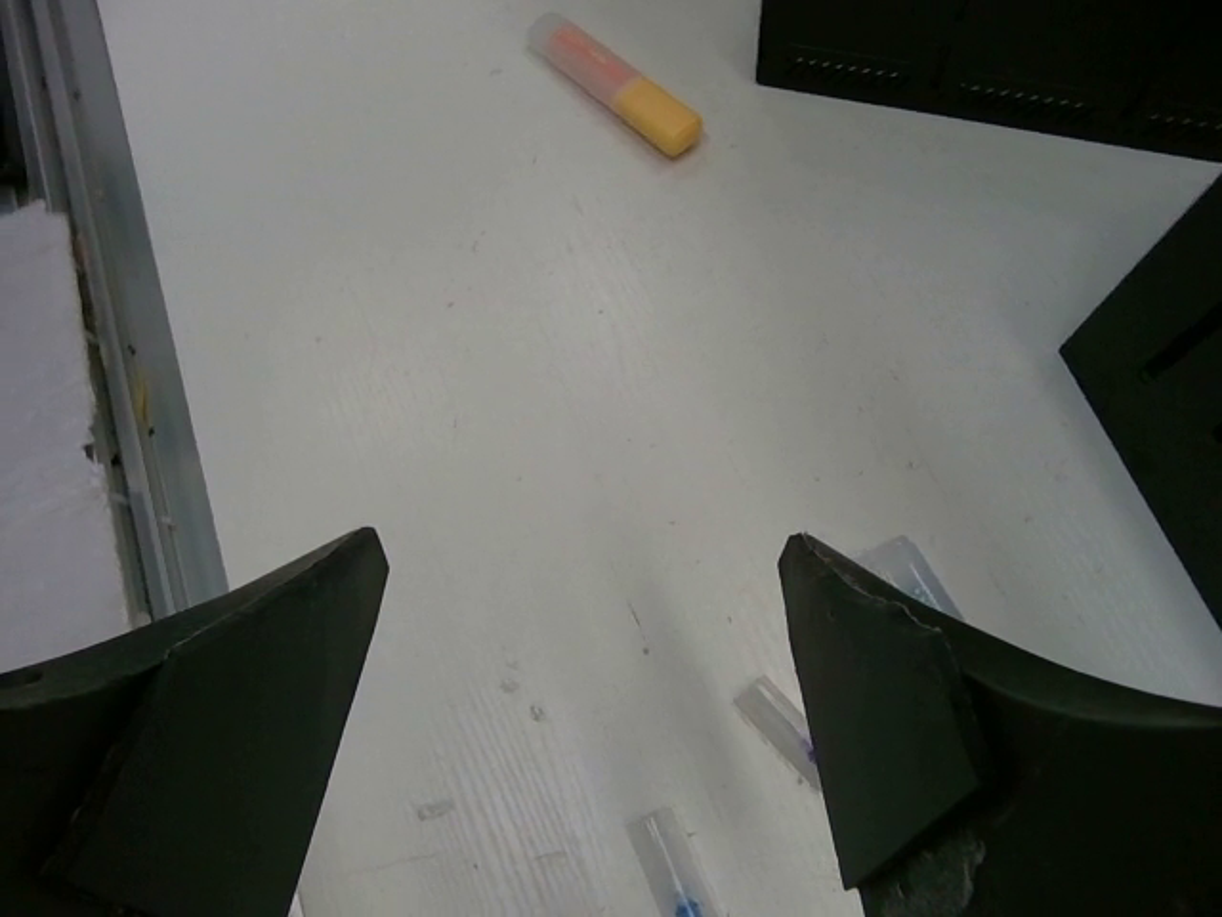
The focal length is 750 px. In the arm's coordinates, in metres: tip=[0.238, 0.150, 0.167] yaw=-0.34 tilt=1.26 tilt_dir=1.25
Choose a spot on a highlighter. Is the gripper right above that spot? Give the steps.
Highlighter: pixel (587, 62)
Spot straight below the gripper: (628, 656)
Error right in the image ≈ -0.018 m
Error up in the image ≈ 0.291 m
Image right, in the arm's axes = (cos(yaw), sin(yaw)) = (cos(-0.34), sin(-0.34)) = (0.943, -0.333)
Image up, in the arm's axes = (-sin(yaw), cos(yaw)) = (0.333, 0.943)
Move = error right · image right + error up · image up = -0.018 · (0.943, -0.333) + 0.291 · (0.333, 0.943) = (0.080, 0.280) m
Goal = tip + move = (0.238, 0.150) + (0.080, 0.280) = (0.318, 0.430) m
Distance to move = √(0.080² + 0.280²) = 0.291 m
Lined up (within 0.02 m)? 0.291 ≥ 0.02, so no
